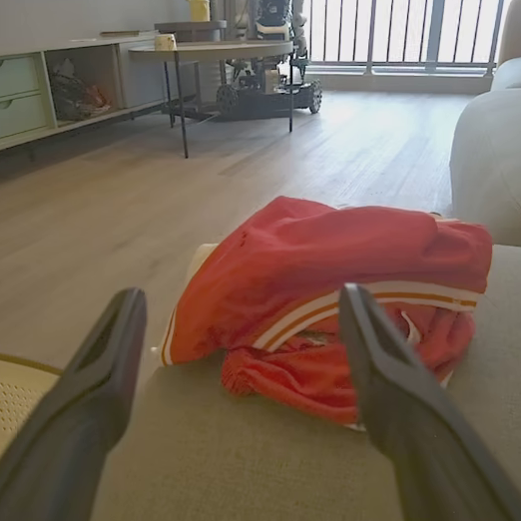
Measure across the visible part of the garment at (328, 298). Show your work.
Actual span: about 13.3 cm
Edges: (298, 408), (354, 208)
Span in the image = sqrt((354 - 298)^2 + (408 - 208)^2) = 208 px
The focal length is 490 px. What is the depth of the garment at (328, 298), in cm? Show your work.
Depth = focal length * actual span / span in the image = 490 * 13.3 / 208 = 31.3 cm
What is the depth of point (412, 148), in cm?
204.4
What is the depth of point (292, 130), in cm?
246.2
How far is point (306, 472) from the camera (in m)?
0.264
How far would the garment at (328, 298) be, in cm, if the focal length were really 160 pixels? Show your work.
Depth = focal length * actual span / span in the image = 160 * 13.3 / 208 = 10.2 cm
